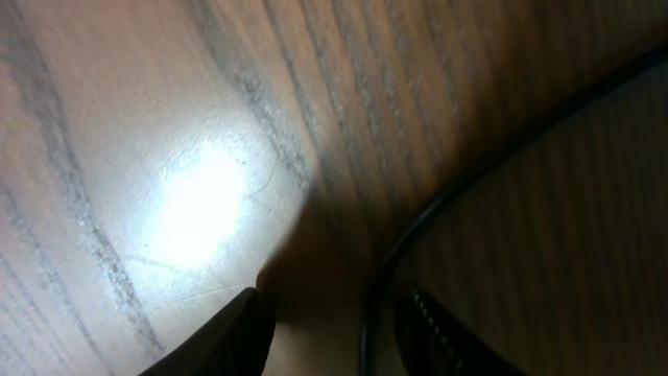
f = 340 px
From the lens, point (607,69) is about 78 millimetres away.
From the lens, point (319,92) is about 82 millimetres away.
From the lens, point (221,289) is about 97 millimetres away.
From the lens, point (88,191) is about 91 millimetres away.
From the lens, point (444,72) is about 79 millimetres away.
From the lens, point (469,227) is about 89 millimetres away.
